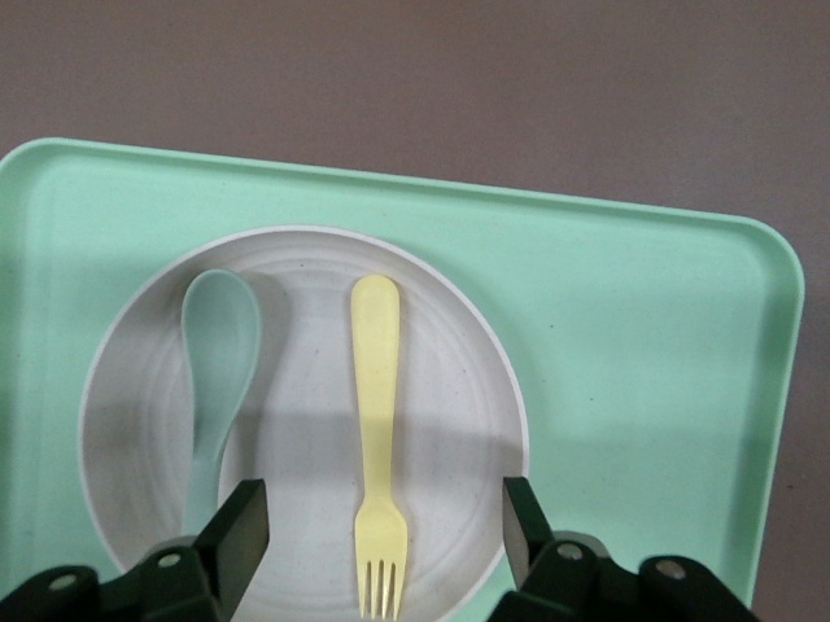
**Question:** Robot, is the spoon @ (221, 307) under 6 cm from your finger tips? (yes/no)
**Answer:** No.

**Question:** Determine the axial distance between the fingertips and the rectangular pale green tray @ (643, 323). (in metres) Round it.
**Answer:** 0.08 m.

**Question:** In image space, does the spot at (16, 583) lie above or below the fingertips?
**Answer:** Below.

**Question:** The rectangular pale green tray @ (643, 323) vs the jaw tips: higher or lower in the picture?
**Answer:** Higher.

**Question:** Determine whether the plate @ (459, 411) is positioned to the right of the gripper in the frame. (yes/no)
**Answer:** Yes.

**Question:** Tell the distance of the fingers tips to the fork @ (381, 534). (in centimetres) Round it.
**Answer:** 9 cm.

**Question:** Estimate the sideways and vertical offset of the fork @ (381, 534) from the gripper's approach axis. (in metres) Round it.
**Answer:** Left: 0.01 m, then down: 0.05 m.

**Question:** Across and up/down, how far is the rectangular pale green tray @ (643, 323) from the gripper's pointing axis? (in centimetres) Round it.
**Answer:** Right: 12 cm, then up: 5 cm.

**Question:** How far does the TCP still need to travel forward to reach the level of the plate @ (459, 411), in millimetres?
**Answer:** 78 mm.

